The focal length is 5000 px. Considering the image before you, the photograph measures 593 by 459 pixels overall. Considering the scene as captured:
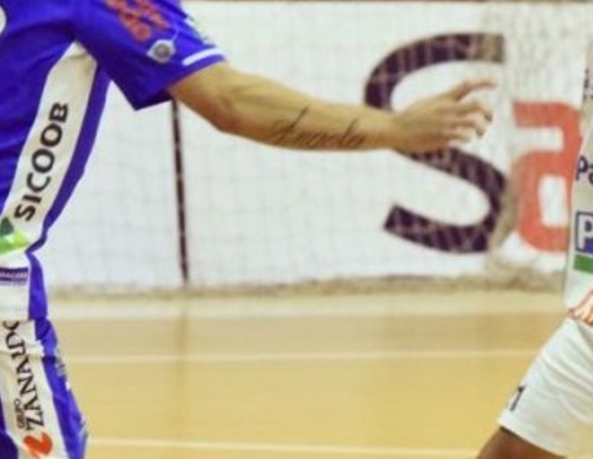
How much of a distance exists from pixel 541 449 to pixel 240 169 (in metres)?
16.5

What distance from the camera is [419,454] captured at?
1789 cm

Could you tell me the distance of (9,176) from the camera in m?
8.72

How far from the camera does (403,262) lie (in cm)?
2793

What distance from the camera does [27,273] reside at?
8.79m

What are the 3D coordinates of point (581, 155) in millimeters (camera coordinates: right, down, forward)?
(641, -166, 11250)

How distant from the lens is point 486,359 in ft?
74.9

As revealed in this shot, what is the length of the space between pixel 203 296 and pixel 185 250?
0.30 m

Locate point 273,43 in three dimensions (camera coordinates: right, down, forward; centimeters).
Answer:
(-13, -104, 2787)

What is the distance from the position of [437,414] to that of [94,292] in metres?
7.61

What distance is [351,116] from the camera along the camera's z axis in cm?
859

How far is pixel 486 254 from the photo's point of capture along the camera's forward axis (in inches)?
1105

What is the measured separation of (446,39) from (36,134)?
19.4 m

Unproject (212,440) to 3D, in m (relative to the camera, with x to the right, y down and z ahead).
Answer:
(-0.31, 0.78, 18.54)

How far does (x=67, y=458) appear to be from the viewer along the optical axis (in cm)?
887

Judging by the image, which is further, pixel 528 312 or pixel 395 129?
pixel 528 312

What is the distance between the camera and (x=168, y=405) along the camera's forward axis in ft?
66.1

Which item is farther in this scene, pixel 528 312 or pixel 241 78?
pixel 528 312

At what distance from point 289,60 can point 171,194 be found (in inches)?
48.3

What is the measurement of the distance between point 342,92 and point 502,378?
653 centimetres

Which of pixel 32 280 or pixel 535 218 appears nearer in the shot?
pixel 32 280
